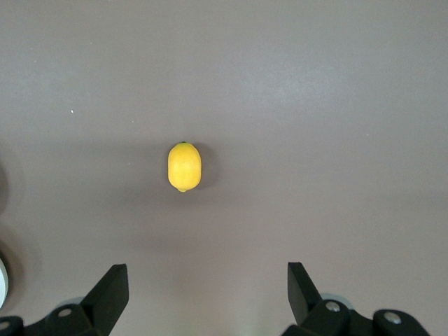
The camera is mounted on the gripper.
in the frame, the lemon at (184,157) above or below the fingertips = above
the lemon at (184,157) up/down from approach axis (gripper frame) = 4.4 centimeters up
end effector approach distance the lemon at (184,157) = 30.8 centimeters
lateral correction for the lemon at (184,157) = left
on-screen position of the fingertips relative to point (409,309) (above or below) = above
